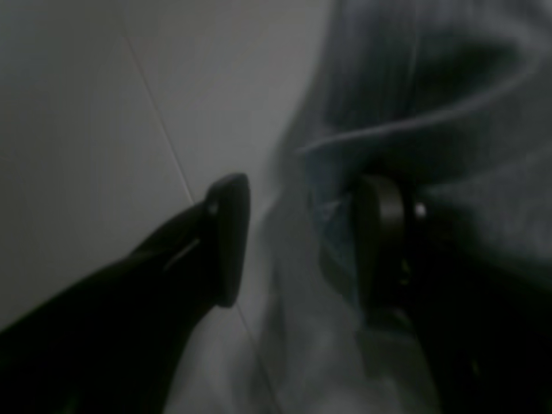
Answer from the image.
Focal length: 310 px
**Question:** Looking at this photo, is the spot at pixel (x=218, y=21) or the spot at pixel (x=88, y=77) farther from where the picture was taken? Answer in a sentence.
**Answer:** Of the pair the spot at pixel (x=218, y=21) and the spot at pixel (x=88, y=77), the one farther out is the spot at pixel (x=88, y=77).

**Question:** Between the spot at pixel (x=19, y=251) and the spot at pixel (x=246, y=32), which is nearer the lens? Answer in a sentence.
**Answer:** Of the spot at pixel (x=19, y=251) and the spot at pixel (x=246, y=32), the one nearer the lens is the spot at pixel (x=246, y=32).

**Question:** How far is the spot at pixel (x=19, y=251) located from the spot at pixel (x=265, y=291)? Answer in a sentence.
**Answer:** distance from the spot at pixel (x=19, y=251) to the spot at pixel (x=265, y=291) is roughly 182mm

**Question:** If I'm looking through this camera, how far away is the spot at pixel (x=265, y=291)? Tell me briefly.
**Answer:** The spot at pixel (x=265, y=291) is at a depth of 150mm.

**Question:** Please compare the spot at pixel (x=218, y=88) and the spot at pixel (x=79, y=206) and say which is nearer to the camera. Answer in a sentence.
**Answer:** The spot at pixel (x=218, y=88) and the spot at pixel (x=79, y=206) differ in depth, and the closer of them is the spot at pixel (x=218, y=88).

**Question:** I need the actual distance from the spot at pixel (x=218, y=88) to the spot at pixel (x=88, y=77), not the on-screen one. Answer in a sentence.
**Answer:** The actual distance between the spot at pixel (x=218, y=88) and the spot at pixel (x=88, y=77) is close to 96mm.

